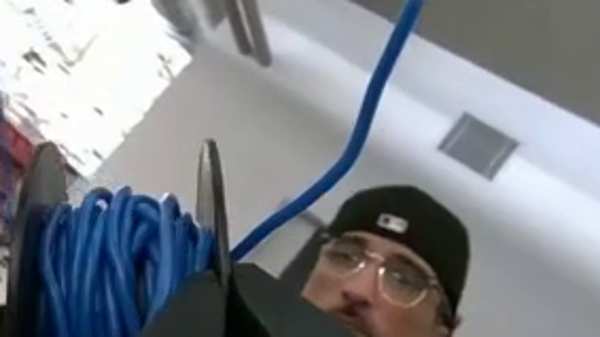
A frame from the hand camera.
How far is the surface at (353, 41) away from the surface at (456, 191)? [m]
0.978 m
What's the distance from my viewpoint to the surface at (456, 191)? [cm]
357.5 cm
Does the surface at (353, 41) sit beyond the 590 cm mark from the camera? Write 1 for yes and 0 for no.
0
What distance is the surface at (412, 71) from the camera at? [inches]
149.6 in
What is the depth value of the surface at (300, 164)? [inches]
145.9 in
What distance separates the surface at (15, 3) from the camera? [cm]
409.4 cm
